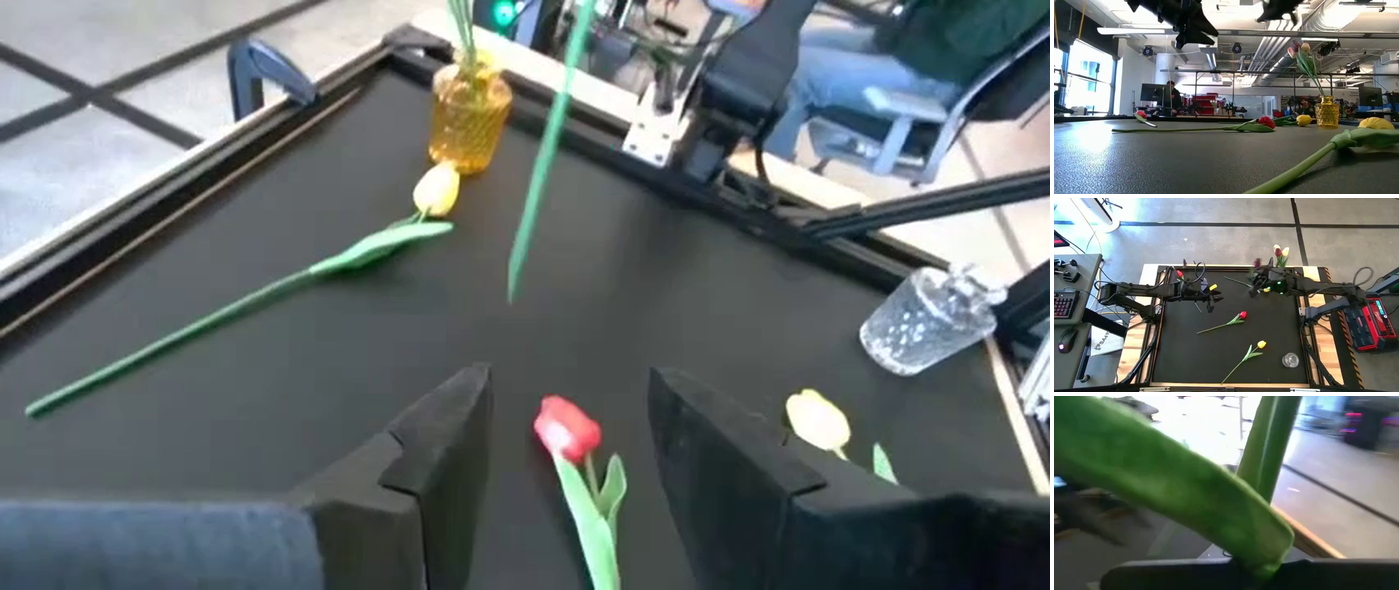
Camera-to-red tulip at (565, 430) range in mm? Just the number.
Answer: 330
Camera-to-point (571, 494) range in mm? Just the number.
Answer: 313
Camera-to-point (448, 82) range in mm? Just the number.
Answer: 462
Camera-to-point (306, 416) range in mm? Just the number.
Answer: 321
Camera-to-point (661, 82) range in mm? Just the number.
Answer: 674
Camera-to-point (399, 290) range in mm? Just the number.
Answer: 399
